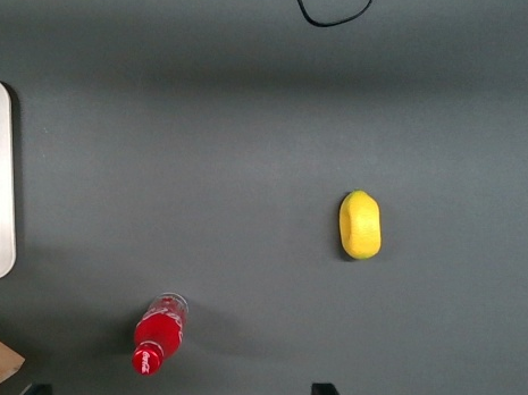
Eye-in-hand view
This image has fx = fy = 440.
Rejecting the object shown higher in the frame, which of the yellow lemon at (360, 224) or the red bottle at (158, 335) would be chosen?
The red bottle
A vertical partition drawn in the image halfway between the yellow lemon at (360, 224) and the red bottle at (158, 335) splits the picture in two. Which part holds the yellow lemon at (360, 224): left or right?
Right
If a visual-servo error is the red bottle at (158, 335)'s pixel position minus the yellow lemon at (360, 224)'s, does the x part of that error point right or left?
Left
